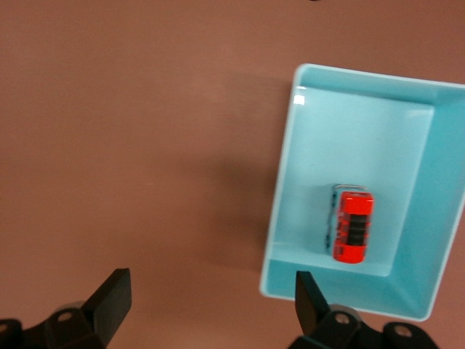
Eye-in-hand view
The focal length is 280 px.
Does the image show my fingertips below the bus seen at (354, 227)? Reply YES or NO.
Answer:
YES.
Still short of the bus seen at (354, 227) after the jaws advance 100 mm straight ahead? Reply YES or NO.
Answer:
YES.
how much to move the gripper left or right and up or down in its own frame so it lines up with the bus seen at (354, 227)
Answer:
You'd move 193 mm right and 47 mm down.
